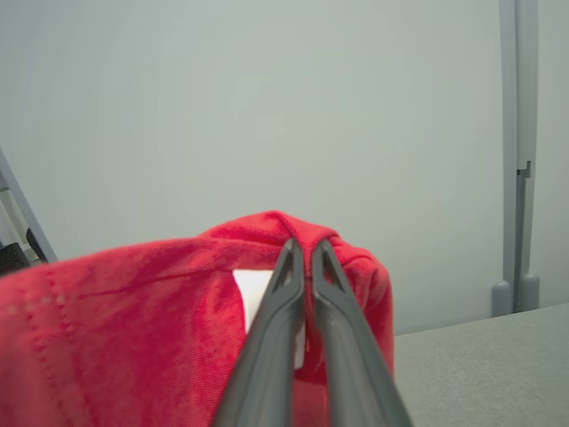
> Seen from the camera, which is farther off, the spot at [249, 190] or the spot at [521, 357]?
The spot at [249, 190].
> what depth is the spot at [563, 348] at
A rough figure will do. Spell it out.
Twenty-nine centimetres.
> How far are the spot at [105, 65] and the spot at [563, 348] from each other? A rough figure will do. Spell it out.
Seventy-eight centimetres.
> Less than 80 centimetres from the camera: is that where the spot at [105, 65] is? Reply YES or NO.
YES.
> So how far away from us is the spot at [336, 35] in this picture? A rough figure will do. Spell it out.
Fifty centimetres.
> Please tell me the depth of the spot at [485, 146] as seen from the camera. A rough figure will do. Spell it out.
Fifty-three centimetres.
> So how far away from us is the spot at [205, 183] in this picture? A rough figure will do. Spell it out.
Fifty-eight centimetres.
